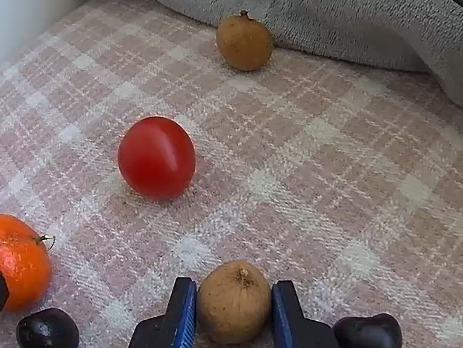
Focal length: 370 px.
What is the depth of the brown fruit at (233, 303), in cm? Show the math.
Physical size ≈ 2.7 cm
Edge pixels: (233, 260), (233, 345)
Size in the image = 345 - 260 = 85 px
Depth = focal length × physical size / size in the image = 370 × 2.7 / 85 = 11.8 cm
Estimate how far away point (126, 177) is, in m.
0.15
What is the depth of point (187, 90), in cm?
18.1
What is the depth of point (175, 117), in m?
0.17
